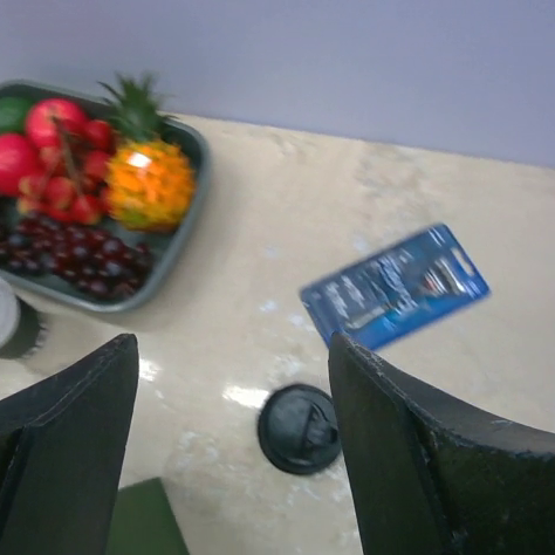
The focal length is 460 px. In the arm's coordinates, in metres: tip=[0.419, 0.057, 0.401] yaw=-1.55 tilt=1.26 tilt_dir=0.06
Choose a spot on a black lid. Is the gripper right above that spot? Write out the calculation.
Black lid: pixel (299, 433)
Going straight down, the gripper lands at: (271, 431)
Gap right in the picture: about 0.029 m
Gap up in the picture: about -0.003 m
Picture right, in the arm's axes = (cos(yaw), sin(yaw)) = (cos(-1.55), sin(-1.55)) = (0.021, -1.000)
Picture up, in the arm's axes = (-sin(yaw), cos(yaw)) = (1.000, 0.021)
Move = gap right * picture right + gap up * picture up = 0.029 * (0.021, -1.000) + (-0.003) * (1.000, 0.021) = (-0.002, -0.029) m
New position = tip + move = (0.419, 0.057) + (-0.002, -0.029) = (0.417, 0.028) m
Distance to move = sqrt((-0.002)^2 + (-0.029)^2) = 0.029 m
Lined up (within 0.02 m)? 0.029 >= 0.02, so no
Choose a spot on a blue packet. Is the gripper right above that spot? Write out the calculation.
Blue packet: pixel (386, 295)
Going straight down, the gripper lands at: (271, 431)
Gap right in the picture: about 0.136 m
Gap up in the picture: about 0.149 m
Picture right, in the arm's axes = (cos(yaw), sin(yaw)) = (cos(-1.55), sin(-1.55)) = (0.021, -1.000)
Picture up, in the arm's axes = (-sin(yaw), cos(yaw)) = (1.000, 0.021)
Move = gap right * picture right + gap up * picture up = 0.136 * (0.021, -1.000) + 0.149 * (1.000, 0.021) = (0.152, -0.133) m
New position = tip + move = (0.419, 0.057) + (0.152, -0.133) = (0.571, -0.076) m
Distance to move = sqrt(0.152^2 + (-0.133)^2) = 0.202 m
Lined up (within 0.02 m)? 0.202 >= 0.02, so no
